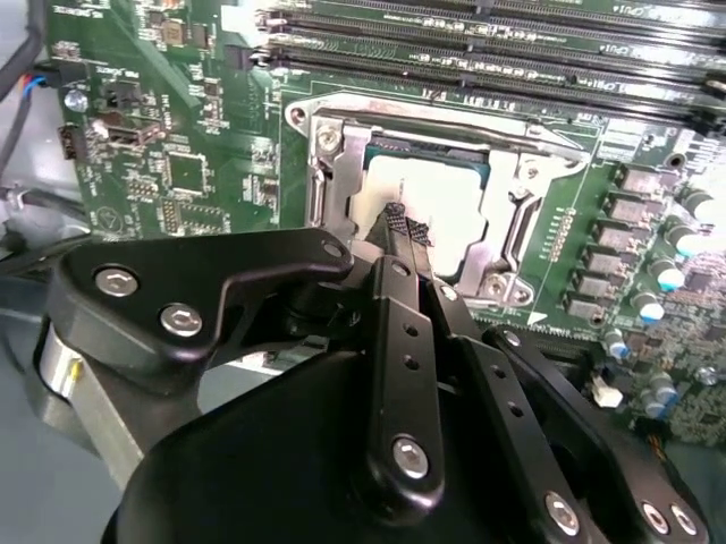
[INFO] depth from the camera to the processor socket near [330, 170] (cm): 16.5
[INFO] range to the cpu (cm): 15.7
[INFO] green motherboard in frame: yes
